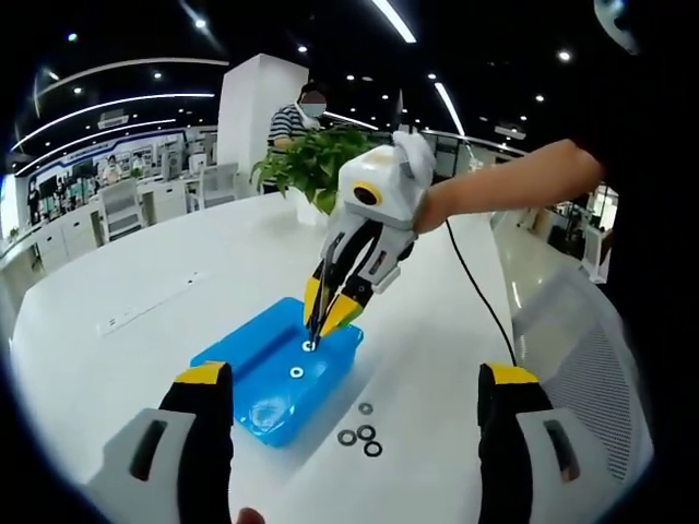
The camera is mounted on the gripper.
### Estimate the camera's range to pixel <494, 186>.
23.2 cm or so.

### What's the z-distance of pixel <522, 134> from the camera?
Somewhere near 374.4 cm.

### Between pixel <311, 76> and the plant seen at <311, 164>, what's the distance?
Approximately 424.4 cm.

